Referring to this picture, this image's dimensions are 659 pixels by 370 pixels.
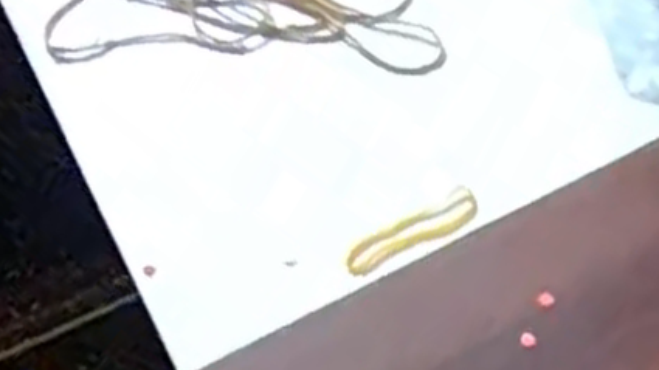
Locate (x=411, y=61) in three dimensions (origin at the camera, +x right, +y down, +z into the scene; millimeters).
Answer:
(34, -51, 461)

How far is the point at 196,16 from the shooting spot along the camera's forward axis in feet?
1.59

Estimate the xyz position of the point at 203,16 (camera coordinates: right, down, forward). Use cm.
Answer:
(-5.4, -7.3, 48.4)

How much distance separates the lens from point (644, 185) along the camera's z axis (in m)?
0.41

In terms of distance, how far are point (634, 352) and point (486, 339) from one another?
0.05 metres

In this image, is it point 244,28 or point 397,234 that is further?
point 244,28

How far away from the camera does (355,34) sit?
468 millimetres

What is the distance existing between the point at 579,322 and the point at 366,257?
0.256 ft

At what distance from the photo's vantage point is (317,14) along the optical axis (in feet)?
1.55

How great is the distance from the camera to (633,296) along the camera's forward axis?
385 mm

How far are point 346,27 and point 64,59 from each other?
0.12m

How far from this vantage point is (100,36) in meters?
0.48

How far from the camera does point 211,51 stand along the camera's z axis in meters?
0.47

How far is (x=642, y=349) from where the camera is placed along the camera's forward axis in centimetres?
37.5

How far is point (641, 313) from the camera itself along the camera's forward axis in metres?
0.38

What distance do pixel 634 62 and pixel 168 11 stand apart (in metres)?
0.20

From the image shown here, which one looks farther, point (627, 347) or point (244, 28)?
point (244, 28)

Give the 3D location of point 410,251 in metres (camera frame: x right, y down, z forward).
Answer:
(0.029, 0.024, 0.407)

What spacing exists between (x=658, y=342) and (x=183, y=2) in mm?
245
